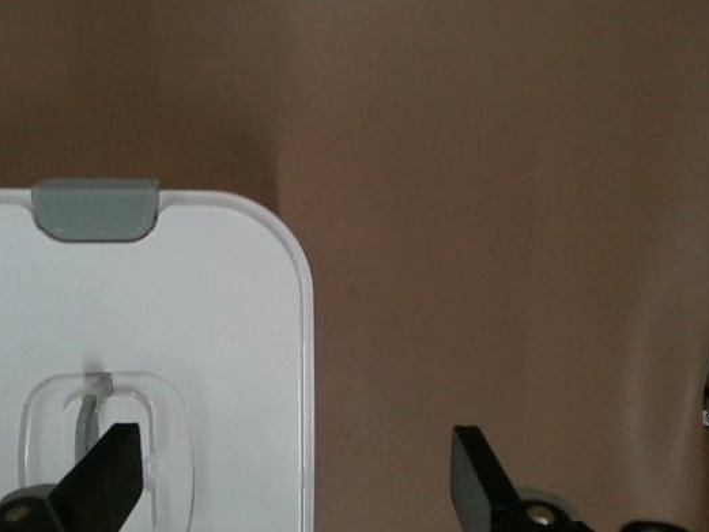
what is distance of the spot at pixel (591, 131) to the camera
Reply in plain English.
Looking through the camera, the spot at pixel (591, 131) is about 481 millimeters away.
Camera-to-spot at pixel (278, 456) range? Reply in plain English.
The spot at pixel (278, 456) is at a depth of 312 millimeters.
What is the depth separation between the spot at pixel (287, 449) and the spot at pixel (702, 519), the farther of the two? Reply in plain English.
With the spot at pixel (287, 449) set to zero depth, the spot at pixel (702, 519) sits at 238 millimeters.
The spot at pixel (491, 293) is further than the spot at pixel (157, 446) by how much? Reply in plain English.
The depth of the spot at pixel (491, 293) exceeds that of the spot at pixel (157, 446) by 183 millimeters.
